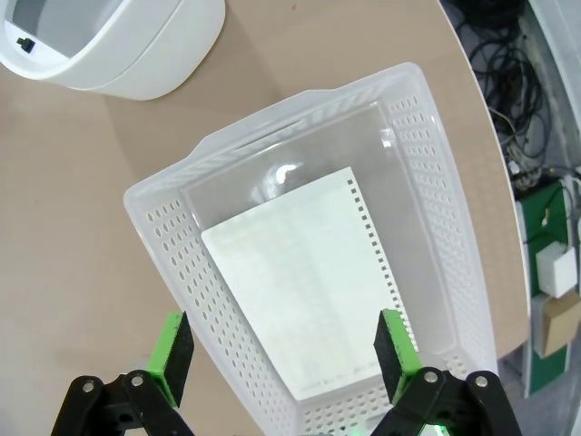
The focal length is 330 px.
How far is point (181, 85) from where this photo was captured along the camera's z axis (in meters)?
0.26

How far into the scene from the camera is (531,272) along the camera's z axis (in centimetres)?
108.6

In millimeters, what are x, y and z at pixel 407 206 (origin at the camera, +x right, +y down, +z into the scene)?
(101, -17, 274)

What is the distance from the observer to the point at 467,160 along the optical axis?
26.3cm

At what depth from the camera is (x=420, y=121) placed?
0.20 metres

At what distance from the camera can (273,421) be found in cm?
26.5

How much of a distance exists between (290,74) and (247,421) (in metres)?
0.37

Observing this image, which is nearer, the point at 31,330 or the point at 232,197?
the point at 232,197

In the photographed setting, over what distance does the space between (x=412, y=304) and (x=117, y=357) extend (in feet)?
1.07

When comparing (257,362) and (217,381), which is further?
(217,381)

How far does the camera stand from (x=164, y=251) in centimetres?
22.1

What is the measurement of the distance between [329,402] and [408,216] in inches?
8.32

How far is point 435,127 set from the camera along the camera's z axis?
0.19 meters

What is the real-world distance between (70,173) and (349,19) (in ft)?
0.97

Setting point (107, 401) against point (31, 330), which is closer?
point (107, 401)

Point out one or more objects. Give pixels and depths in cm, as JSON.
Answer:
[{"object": "white basket", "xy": [435, 182], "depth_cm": 22.5}]

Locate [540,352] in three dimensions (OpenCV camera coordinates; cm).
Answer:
(108.7, 55.1, 106.0)

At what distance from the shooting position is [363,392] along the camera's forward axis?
1.020ft
